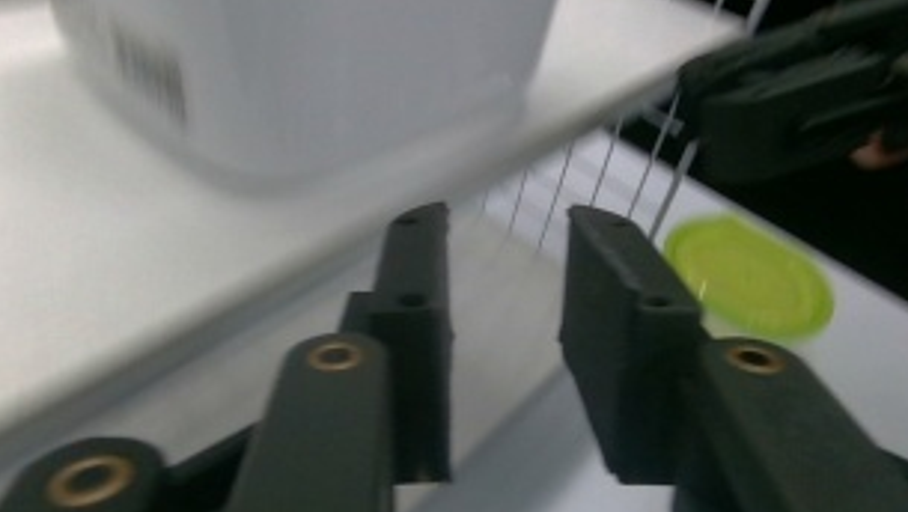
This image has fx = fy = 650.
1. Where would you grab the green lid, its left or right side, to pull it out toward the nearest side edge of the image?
right
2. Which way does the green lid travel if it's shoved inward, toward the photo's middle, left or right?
left
